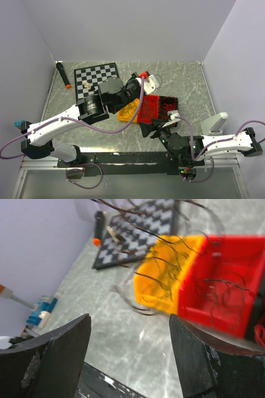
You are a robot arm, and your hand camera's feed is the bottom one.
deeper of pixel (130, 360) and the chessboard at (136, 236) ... chessboard at (136, 236)
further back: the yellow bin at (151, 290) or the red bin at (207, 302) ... yellow bin
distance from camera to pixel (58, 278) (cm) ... 77
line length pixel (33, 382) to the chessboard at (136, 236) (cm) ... 58
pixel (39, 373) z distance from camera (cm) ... 7
